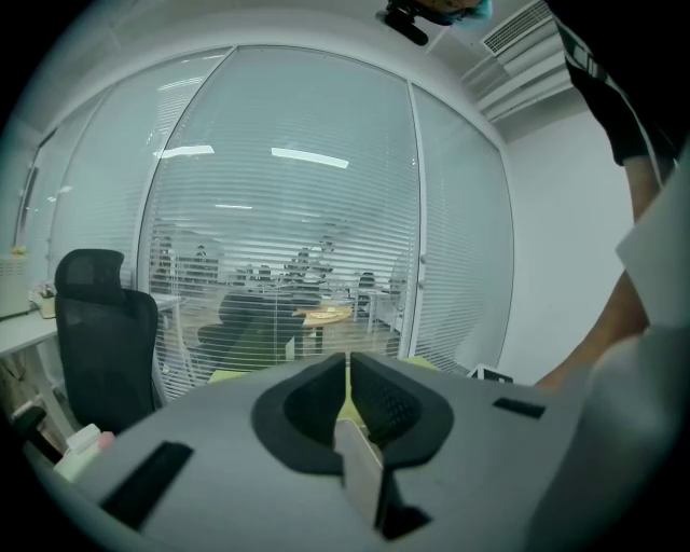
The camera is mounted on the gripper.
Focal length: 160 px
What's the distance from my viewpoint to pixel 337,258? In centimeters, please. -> I'd estimate 54.3cm.
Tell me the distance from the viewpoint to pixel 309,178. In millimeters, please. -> About 496mm.
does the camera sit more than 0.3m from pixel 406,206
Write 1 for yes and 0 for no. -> 1
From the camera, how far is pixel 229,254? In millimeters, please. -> Approximately 442mm.
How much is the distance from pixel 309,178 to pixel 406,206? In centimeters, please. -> Close to 38.7cm.
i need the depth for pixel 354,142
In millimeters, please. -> About 531mm.
